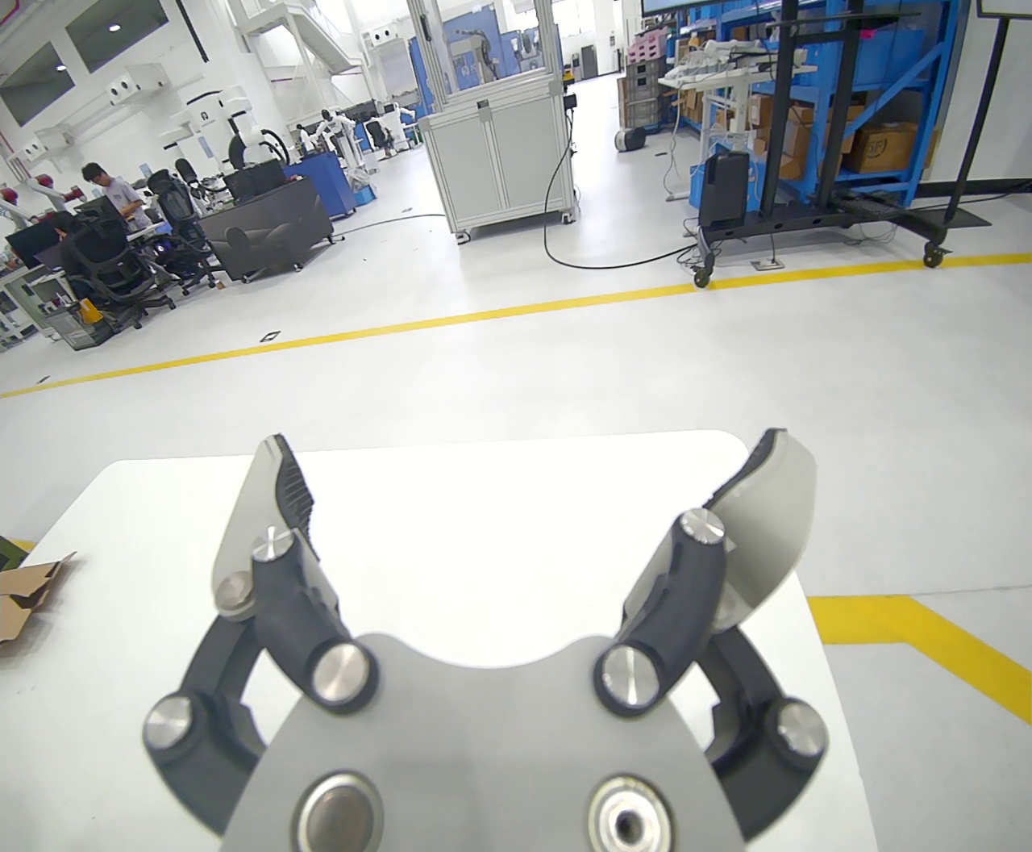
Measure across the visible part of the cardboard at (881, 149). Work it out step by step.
Real span ≈ 22.1 cm
Opposite edges: (879, 126), (883, 171)
Span in the image = √((883 - 879)² + (171 - 126)²) = 45 px
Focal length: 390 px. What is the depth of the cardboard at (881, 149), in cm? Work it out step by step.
Depth = focal length × real span / span in the image = 390 × 22.1 / 45 = 191.5 cm
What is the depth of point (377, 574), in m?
0.395
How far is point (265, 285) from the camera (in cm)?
324.8
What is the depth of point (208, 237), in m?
2.486
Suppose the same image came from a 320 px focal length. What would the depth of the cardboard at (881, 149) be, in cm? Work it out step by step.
Depth = focal length × real span / span in the image = 320 × 22.1 / 45 = 157.2 cm
